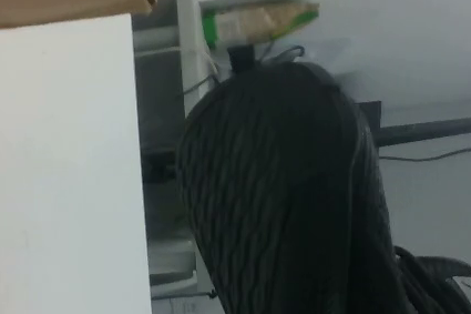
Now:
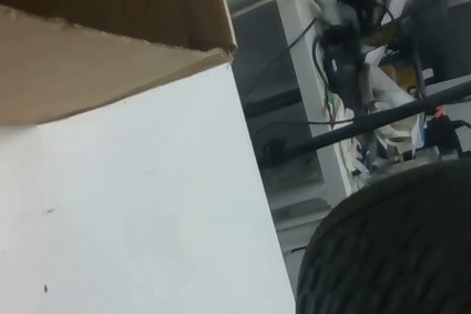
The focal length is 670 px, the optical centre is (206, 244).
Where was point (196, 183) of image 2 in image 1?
[87, 149]
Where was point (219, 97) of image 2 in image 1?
[120, 94]
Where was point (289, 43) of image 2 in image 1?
[184, 90]
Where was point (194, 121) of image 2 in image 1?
[95, 100]
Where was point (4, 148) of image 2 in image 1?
out of view
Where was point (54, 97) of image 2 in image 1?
out of view
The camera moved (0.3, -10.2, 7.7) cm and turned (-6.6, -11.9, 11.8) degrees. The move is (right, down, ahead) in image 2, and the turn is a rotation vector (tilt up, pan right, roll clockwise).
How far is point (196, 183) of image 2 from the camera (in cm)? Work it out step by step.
Match in image 1: (87, 149)
Lens distortion: small
Corrected for the turn = (87, 149) rotated by (6.6, 11.9, -11.8) degrees = (201, 84)
Disparity in y = 84 − 183 = -99 px
Pixels from centre = 84 − 244 = -160 px
Depth = (focal length × move down − pixels from centre × move ahead) / disparity = (670 × (-10.2) − (-160) × 7.7) / (-99) = (-6834 − (-1232)) / (-99) = -5602 / (-99) = 56.6 cm
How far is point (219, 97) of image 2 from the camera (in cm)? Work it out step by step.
Match in image 1: (120, 94)
Lens distortion: small
Corrected for the turn = (120, 94) rotated by (6.6, 11.9, -11.8) degrees = (221, 20)
Disparity in y = 20 − 97 = -77 px
Pixels from centre = 20 − 244 = -224 px
Depth = (focal length × move down − pixels from centre × move ahead) / disparity = (670 × (-10.2) − (-224) × 7.7) / (-77) = (-6834 − (-1724.8)) / (-77) = -5109.2 / (-77) = 66.4 cm
